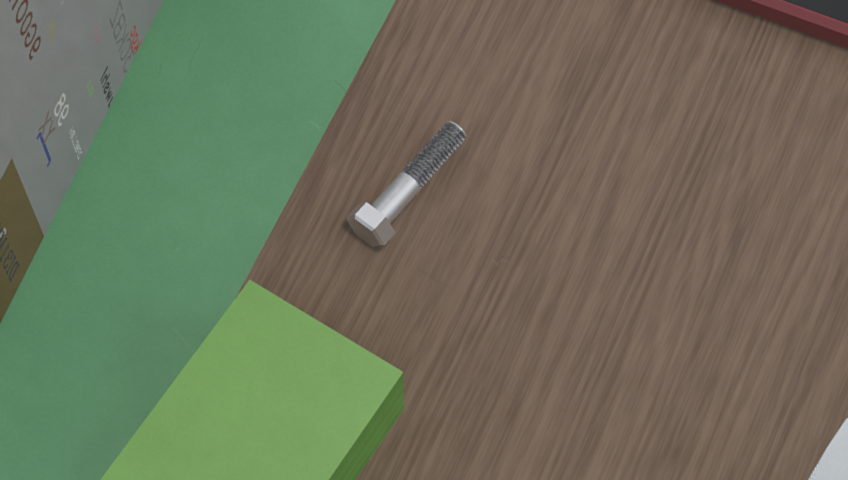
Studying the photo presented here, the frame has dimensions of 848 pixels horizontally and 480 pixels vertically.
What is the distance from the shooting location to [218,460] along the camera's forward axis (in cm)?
37.7

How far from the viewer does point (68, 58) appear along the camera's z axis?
40.0 cm

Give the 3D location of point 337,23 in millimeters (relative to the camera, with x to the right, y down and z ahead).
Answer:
(-20, -50, 445)

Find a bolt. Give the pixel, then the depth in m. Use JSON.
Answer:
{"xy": [404, 187], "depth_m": 0.418}

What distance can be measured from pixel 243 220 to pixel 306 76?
39mm

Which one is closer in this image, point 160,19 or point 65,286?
point 65,286

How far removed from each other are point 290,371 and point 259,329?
11mm

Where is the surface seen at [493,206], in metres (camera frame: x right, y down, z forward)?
(0.015, -0.007, 0.425)

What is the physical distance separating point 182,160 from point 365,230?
47 millimetres

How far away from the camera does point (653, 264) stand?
419 mm

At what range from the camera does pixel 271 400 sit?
382 millimetres

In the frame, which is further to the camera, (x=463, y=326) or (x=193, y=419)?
(x=463, y=326)

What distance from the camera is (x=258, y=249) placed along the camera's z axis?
421 millimetres

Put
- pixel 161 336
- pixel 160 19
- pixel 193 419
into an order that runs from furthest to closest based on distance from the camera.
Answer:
pixel 160 19, pixel 161 336, pixel 193 419

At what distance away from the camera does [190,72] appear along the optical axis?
44.0cm

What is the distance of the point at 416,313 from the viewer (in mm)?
414

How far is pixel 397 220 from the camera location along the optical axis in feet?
1.388

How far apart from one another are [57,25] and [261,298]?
69mm
